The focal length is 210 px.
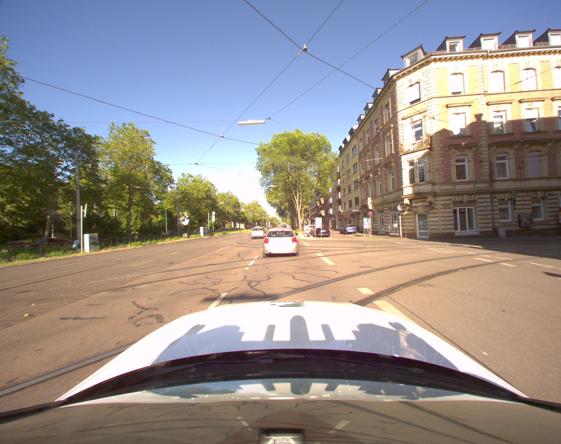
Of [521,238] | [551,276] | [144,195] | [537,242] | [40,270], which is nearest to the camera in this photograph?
[551,276]

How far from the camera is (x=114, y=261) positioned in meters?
10.6

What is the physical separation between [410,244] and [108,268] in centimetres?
1676

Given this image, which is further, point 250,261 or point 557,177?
point 557,177

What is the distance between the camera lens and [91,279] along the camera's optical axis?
6579 mm

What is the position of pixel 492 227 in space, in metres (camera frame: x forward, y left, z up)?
(17.68, -17.50, -0.55)

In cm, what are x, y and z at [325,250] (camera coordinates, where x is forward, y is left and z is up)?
(1230, -243, -169)

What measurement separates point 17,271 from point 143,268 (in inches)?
232

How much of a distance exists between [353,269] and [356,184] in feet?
101

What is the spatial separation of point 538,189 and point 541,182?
26.4 inches

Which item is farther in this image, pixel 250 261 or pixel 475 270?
pixel 250 261

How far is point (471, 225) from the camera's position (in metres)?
19.8

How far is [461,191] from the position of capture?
58.2ft

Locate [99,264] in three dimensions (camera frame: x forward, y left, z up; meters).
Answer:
(9.75, 8.61, -1.98)

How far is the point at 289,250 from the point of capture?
9363 millimetres

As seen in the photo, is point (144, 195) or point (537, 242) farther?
point (144, 195)

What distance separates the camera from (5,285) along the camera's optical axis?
6260 millimetres

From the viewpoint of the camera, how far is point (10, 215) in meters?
28.9

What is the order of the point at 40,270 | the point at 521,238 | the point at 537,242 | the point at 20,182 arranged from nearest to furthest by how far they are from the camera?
the point at 40,270 → the point at 537,242 → the point at 521,238 → the point at 20,182

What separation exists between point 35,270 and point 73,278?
396 cm

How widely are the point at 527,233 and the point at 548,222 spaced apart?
6.43ft

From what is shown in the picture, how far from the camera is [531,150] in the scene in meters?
17.8

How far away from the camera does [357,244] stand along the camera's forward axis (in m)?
15.4
